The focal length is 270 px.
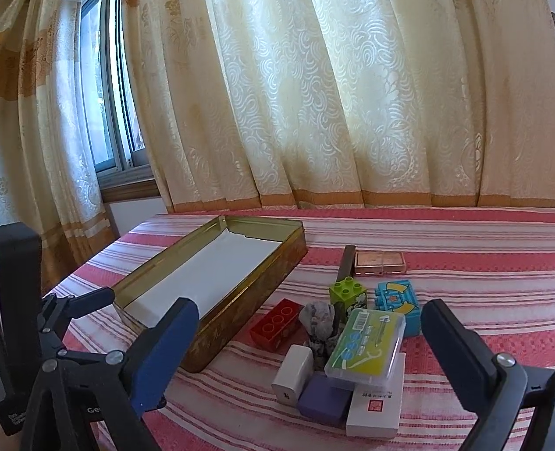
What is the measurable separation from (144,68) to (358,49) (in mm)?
555

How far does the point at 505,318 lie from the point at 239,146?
605 millimetres

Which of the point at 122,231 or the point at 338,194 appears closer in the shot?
the point at 338,194

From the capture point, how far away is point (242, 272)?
1.371ft

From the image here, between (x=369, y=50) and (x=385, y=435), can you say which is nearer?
(x=385, y=435)

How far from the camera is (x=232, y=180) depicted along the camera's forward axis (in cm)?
65.6

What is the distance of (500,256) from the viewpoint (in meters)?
0.307

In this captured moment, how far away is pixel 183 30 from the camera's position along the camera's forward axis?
495mm

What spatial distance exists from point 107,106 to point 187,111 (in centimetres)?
58.0

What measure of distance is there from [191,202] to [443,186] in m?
0.649

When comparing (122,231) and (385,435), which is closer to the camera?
(385,435)

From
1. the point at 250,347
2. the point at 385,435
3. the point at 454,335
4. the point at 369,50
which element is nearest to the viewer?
the point at 454,335

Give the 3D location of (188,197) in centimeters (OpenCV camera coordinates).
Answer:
(-25.6, -8.0, 73.8)

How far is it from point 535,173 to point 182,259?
0.747 metres

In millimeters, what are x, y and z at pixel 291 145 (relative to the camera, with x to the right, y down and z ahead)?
(31, -183, 601)

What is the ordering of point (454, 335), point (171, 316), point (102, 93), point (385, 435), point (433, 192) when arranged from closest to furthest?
point (454, 335), point (171, 316), point (385, 435), point (433, 192), point (102, 93)

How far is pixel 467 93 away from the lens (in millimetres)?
365

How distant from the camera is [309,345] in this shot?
9.23 inches

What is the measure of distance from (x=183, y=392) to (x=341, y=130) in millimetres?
505

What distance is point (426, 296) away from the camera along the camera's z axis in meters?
0.289

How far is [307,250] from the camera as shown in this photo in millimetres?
446

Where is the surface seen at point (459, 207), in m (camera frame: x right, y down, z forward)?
(0.384, -0.037, 0.476)

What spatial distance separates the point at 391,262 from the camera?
0.348 metres
